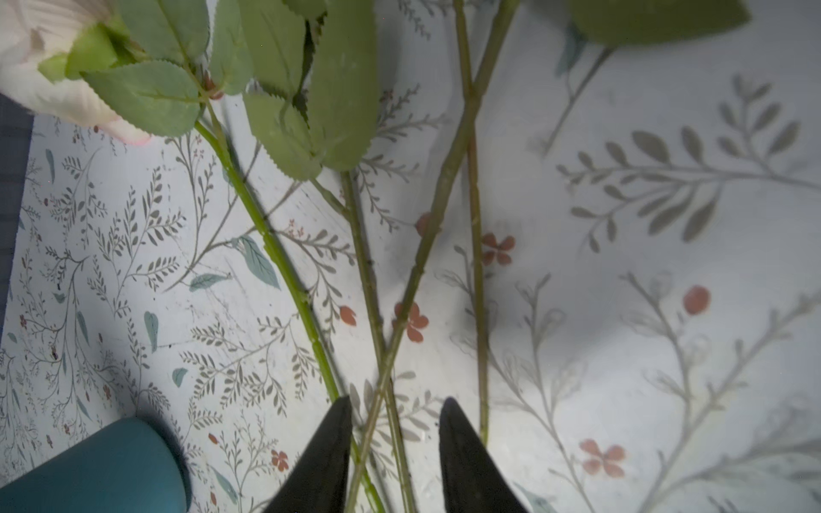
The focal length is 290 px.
How much approach distance remains between the fingertips and the green stem at (275, 250)?
(A) 4.1 centimeters
(B) 6.7 centimeters
(B)
In the wrist camera image, what side-to-side and up-down translation aligns the tool tip with the green stem at (275, 250)?
(A) 6.3 centimeters right; 2.4 centimeters up
(B) 6.3 centimeters right; 2.4 centimeters down
(C) 6.3 centimeters left; 2.4 centimeters up
(D) 6.3 centimeters left; 2.4 centimeters down
(C)
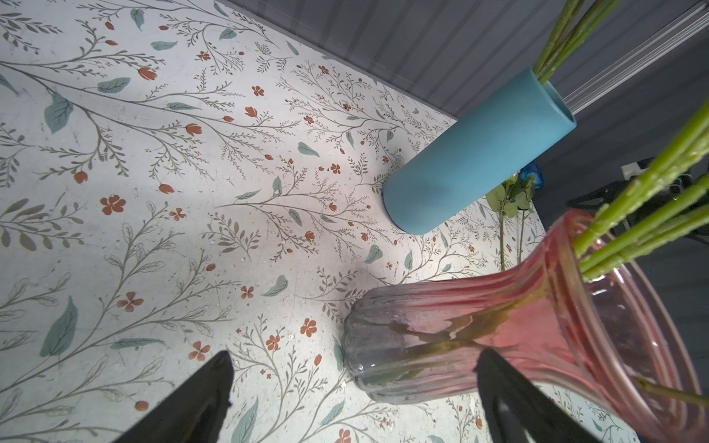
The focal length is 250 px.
How much approach distance remains between the fingertips and the blue vase at (523, 119)?
(A) 18.0 centimeters
(B) 36.4 centimeters
(A)
In the wrist camera image, what side-to-side and up-down translation aligns the tool tip with the blue vase at (523, 119)?
(A) 15.5 centimeters right; 6.4 centimeters up
(B) 15.5 centimeters left; 6.4 centimeters down
(C) 15.5 centimeters right; 6.4 centimeters down
(D) 15.5 centimeters left; 6.4 centimeters up
(A)
